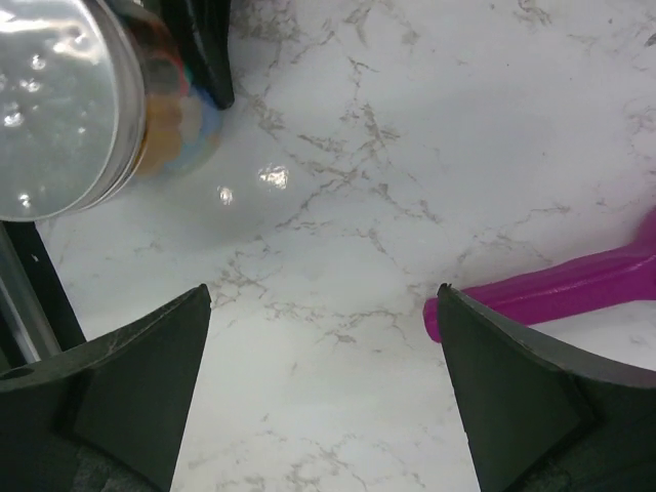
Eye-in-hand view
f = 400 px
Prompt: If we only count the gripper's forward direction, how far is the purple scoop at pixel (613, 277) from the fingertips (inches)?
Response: Around 1.2 in to go.

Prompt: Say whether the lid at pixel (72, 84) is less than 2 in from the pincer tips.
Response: no

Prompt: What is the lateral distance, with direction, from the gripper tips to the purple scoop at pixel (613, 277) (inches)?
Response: That's 5.6 in to the right.

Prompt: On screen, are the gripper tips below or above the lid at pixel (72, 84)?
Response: The gripper tips appear below the lid at pixel (72, 84) in the 2D image.

